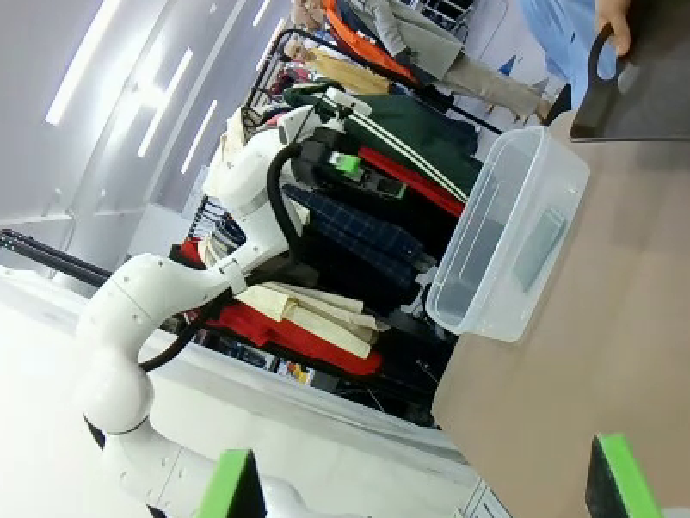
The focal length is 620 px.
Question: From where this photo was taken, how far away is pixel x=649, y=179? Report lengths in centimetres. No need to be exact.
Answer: 71 cm

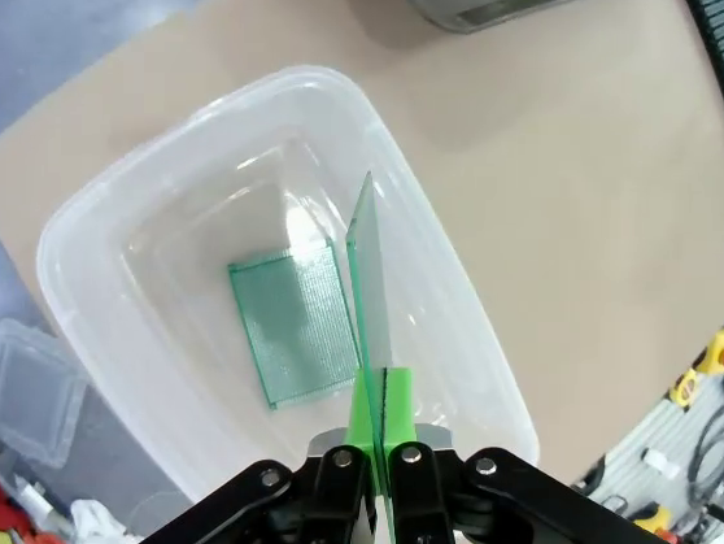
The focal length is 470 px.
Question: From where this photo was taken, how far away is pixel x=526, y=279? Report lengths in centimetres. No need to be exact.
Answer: 41 cm

